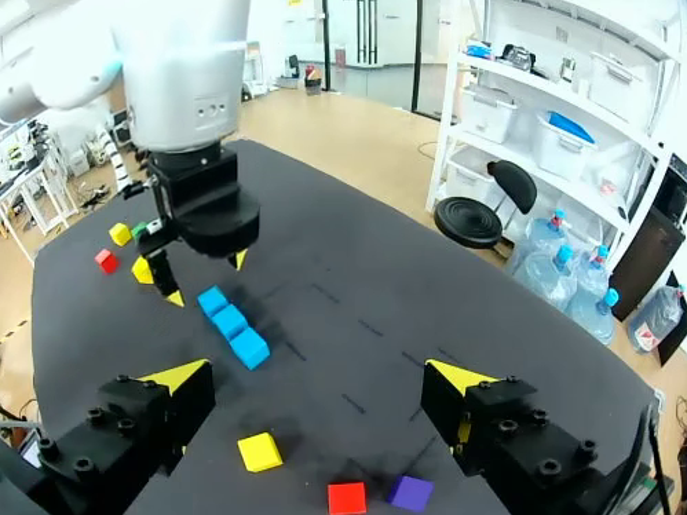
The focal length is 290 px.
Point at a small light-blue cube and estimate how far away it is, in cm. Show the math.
Location: (247, 344)
Opposite edges: (239, 335), (262, 361)
Size in pixels = √((262 − 239)² + (361 − 335)²) = 35 px
Physical size ≈ 3.7 cm
Depth = focal length × physical size ÷ size in pixels = 290 × 3.7 ÷ 35 = 30.7 cm
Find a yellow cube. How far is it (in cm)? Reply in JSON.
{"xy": [259, 452], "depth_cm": 21.4}
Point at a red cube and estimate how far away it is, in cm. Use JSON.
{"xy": [344, 496], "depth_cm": 18.6}
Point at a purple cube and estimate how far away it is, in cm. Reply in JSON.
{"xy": [409, 493], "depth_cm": 18.3}
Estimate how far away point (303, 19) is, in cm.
311.8
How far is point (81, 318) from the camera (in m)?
0.340
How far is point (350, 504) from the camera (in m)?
0.180
